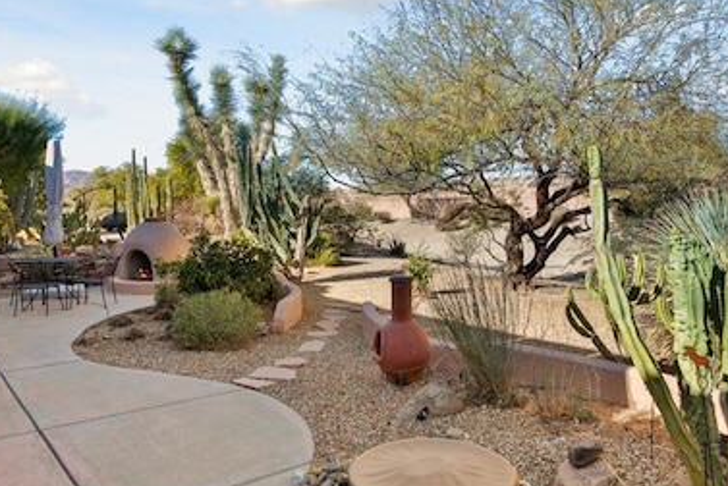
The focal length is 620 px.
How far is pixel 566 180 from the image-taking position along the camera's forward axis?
9.20m

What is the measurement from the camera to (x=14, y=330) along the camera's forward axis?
720 centimetres

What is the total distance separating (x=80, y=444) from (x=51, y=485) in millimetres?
533

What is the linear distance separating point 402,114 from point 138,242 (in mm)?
4912

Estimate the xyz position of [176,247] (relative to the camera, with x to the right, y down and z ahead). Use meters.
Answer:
(-3.08, 0.06, 10.37)

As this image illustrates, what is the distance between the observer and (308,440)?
3.92 m

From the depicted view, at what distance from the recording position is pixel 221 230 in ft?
57.4

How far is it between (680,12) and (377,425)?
21.4 feet

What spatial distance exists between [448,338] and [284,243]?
6724mm

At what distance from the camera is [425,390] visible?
170 inches

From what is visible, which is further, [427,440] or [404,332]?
[404,332]

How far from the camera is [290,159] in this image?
11.4m

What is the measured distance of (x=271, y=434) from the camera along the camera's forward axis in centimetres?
402

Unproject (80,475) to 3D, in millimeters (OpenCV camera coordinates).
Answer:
(-1505, 1228, 3431)

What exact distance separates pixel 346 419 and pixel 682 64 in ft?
20.8

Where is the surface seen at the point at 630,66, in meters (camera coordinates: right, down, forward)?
(3.38, -2.24, 7.71)

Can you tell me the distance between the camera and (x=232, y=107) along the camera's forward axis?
15.9m

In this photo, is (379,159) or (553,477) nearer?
(553,477)

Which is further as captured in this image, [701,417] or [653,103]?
[653,103]

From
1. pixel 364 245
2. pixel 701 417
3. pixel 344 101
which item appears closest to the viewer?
pixel 701 417

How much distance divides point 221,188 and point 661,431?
11.8 m

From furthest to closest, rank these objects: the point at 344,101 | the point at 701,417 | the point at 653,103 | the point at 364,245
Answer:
the point at 364,245
the point at 344,101
the point at 653,103
the point at 701,417

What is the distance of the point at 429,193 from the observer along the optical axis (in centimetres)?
973
